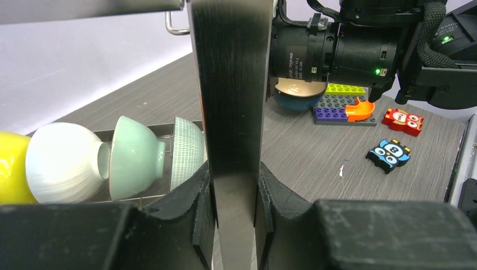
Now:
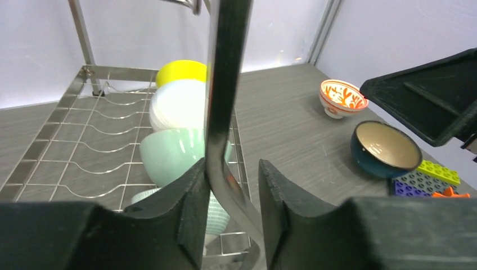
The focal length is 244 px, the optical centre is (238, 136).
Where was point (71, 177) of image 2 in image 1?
hidden
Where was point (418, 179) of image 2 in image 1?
[334, 101]
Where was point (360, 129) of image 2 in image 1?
hidden
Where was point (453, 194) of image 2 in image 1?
[360, 102]
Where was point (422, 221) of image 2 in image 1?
on the gripper
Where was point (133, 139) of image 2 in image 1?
hidden
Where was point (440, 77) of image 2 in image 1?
moved
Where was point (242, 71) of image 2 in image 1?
[164, 64]
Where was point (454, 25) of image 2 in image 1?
out of view
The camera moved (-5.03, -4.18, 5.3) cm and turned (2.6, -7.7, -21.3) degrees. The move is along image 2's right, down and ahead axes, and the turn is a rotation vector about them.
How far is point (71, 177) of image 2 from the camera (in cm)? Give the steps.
Same point in image 1: hidden, so can't triangulate
Estimated depth ~ 36.7 cm
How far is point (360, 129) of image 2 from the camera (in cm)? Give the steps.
Same point in image 1: hidden, so can't triangulate
Estimated depth ~ 47.0 cm
